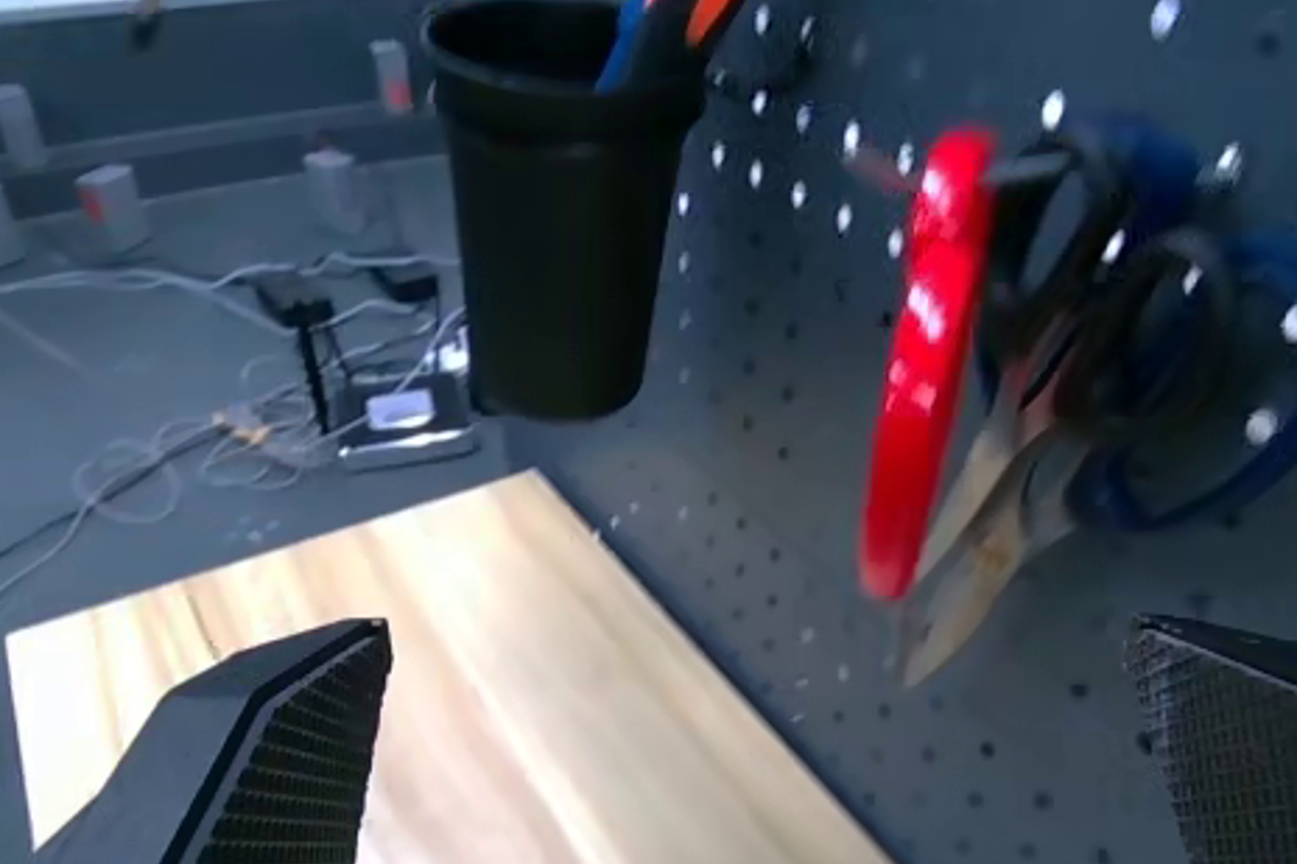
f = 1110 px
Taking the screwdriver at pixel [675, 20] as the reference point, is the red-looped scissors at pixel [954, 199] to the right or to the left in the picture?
right
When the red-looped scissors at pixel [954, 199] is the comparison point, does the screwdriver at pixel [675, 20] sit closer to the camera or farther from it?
farther
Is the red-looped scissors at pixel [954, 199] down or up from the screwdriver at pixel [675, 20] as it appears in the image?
down
